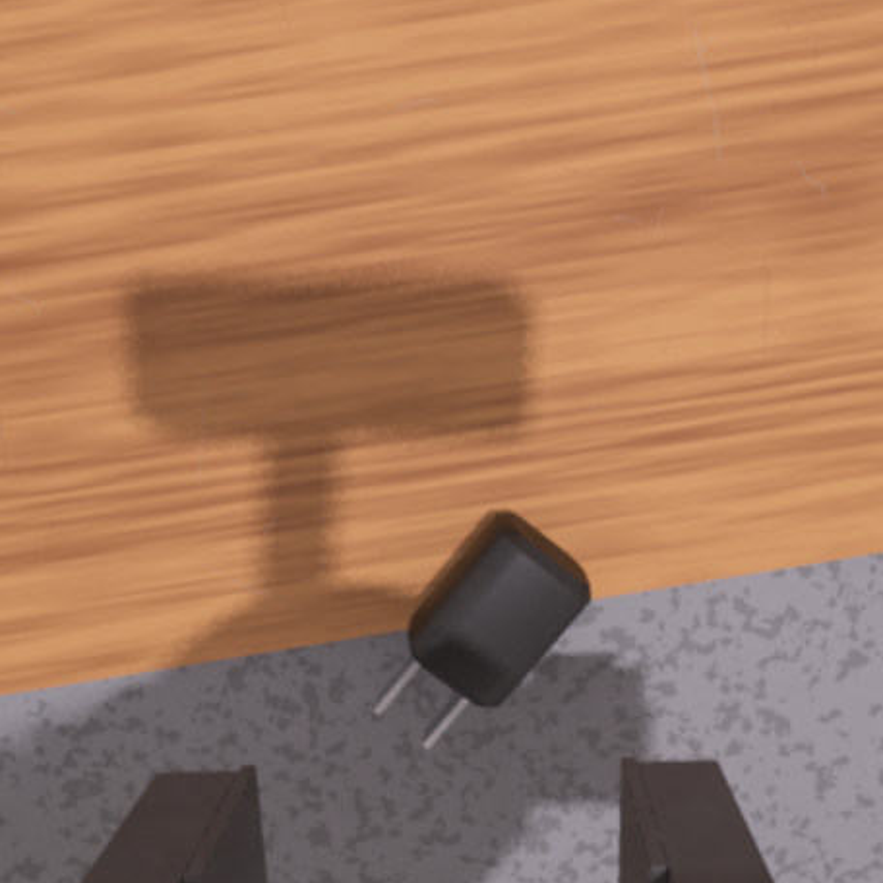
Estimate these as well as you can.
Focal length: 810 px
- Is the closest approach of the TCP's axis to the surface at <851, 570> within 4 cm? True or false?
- false
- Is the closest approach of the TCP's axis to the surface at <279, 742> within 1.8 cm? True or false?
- false
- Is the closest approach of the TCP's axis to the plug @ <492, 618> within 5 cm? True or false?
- true
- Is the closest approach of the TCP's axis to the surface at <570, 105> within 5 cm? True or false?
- false
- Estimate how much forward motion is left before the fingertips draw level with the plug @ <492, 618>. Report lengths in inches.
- That'd be 1.2 in.
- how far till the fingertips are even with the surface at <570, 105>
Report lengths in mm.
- 53 mm.
